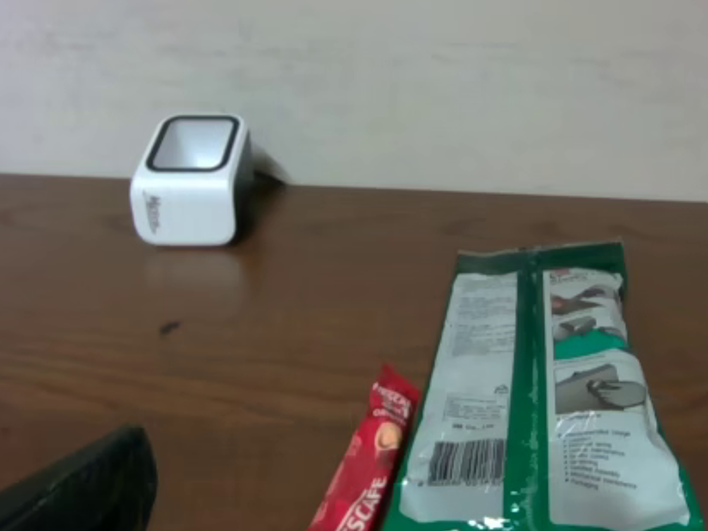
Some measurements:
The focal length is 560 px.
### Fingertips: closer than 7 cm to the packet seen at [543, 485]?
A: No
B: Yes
A

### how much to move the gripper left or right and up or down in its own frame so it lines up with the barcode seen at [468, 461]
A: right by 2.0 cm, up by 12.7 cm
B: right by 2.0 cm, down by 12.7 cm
B

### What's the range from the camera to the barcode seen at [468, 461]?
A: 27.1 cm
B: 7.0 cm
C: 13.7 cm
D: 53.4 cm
A

